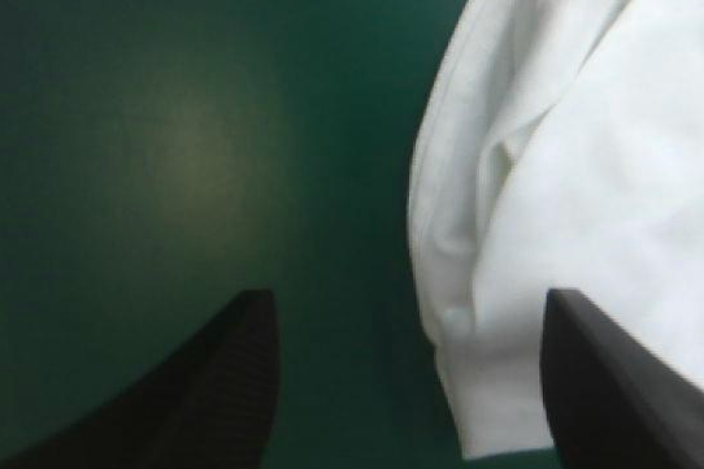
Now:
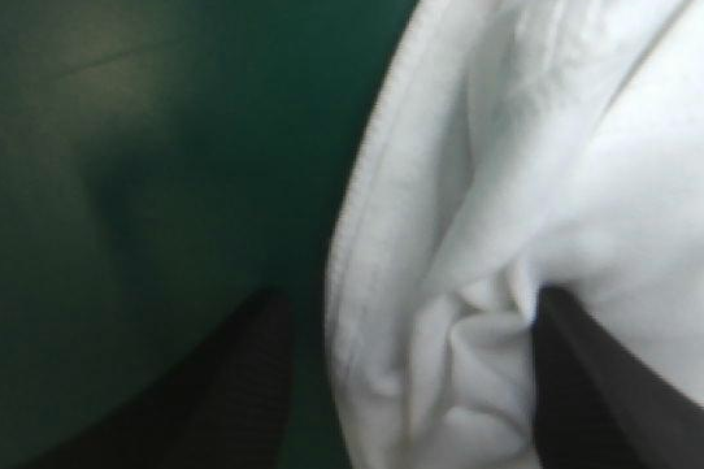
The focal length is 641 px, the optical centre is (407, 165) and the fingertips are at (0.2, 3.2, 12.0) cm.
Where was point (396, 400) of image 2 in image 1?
[455, 259]
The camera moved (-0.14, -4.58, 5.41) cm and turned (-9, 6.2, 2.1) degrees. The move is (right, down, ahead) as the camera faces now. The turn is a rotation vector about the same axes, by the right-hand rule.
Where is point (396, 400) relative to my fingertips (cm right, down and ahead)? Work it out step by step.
In image 1: (455, 259)
Lens distortion: small
Corrected for the turn = (455, 259) rotated by (9, -6.2, -2.1) degrees = (387, 157)
Disparity in y = 157 - 400 = -243 px
Pixels from centre = 157 - 165 = -8 px
Depth = (focal length × move down - pixels from centre × move ahead) / disparity = (641 × (-4.58) - (-8) × 5.41) / (-243) = (-2935.78 - (-43.28)) / (-243) = -2892.5 / (-243) = 11.9 cm
Right of the camera = (x - centre x) × depth / focal length = (396 - 407) × 11.9 / 641 = -0.2 cm
Down from the camera = (y - centre y) × depth / focal length = (400 - 165) × 11.9 / 641 = 4.4 cm
Offset = (right, down, depth) - fingertips = (-0.2, 4.4, 11.9) - (0.2, 3.2, 12.0) = (-0.4, 1.2, -0.1) cm
Would closing now pinch that exact spot? maybe
